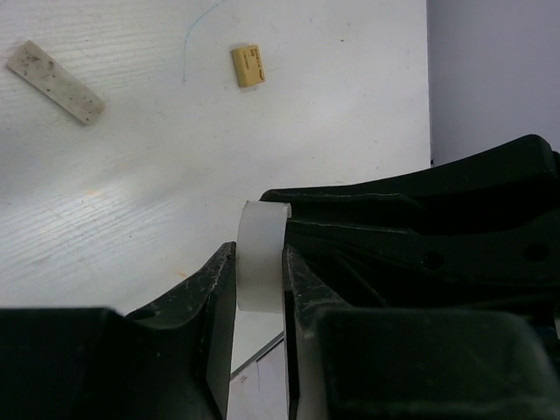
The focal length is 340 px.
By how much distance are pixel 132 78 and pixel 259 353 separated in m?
0.316

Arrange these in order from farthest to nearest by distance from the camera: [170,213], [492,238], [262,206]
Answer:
[170,213], [262,206], [492,238]

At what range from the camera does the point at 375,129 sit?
18.18 inches

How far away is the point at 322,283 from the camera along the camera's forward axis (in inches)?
3.86

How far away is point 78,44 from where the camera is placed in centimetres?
22.7

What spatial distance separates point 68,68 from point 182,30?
0.300ft

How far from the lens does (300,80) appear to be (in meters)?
0.358

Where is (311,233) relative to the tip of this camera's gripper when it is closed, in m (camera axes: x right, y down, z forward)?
(0.022, -0.008, 0.003)

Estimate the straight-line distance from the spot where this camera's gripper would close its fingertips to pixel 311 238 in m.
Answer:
0.023

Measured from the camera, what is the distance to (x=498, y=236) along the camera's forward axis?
0.410 feet

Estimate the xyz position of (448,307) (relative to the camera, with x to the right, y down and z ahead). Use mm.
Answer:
(75, 40, 145)

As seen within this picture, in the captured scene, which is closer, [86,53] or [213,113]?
[86,53]

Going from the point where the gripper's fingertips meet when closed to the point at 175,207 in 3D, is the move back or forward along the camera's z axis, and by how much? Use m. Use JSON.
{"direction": "forward", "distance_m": 0.147}

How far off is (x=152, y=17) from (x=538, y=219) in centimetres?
27.0

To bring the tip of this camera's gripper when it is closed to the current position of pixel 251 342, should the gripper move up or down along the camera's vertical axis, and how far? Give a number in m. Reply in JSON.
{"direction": "down", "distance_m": 0.130}

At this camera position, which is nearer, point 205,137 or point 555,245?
point 555,245

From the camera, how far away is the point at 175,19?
0.865 ft

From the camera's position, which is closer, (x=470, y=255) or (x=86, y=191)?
(x=470, y=255)

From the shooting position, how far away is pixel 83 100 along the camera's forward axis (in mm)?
226

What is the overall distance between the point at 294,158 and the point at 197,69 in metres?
0.140

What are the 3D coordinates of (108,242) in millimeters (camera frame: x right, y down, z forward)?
(-128, 23, 266)

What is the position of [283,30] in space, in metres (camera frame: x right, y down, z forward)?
(0.009, -0.178, 0.331)

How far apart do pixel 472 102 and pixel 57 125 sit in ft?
1.875

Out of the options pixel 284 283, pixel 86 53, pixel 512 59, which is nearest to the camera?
pixel 284 283

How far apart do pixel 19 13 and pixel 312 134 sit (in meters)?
0.270

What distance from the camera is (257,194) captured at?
352 millimetres

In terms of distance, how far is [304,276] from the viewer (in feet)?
0.342
